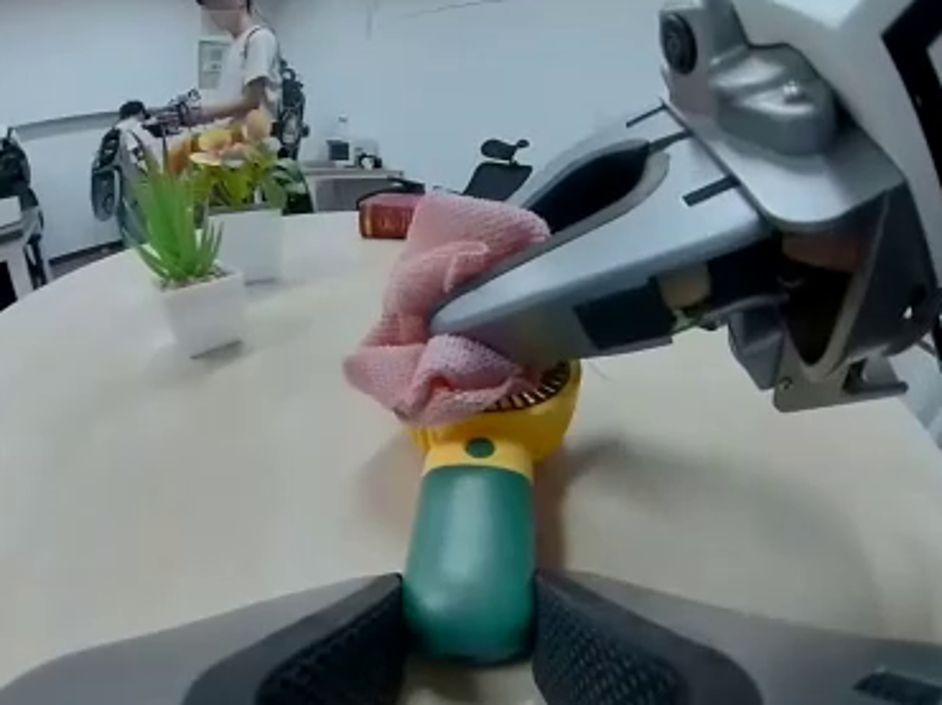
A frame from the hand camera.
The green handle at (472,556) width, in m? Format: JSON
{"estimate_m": 0.034}

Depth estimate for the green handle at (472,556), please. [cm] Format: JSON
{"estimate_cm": 9.9}

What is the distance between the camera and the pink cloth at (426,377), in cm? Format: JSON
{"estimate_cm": 11.8}

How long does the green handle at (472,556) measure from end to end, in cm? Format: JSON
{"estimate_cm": 5.4}

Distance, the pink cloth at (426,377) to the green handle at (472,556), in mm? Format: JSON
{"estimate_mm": 54}

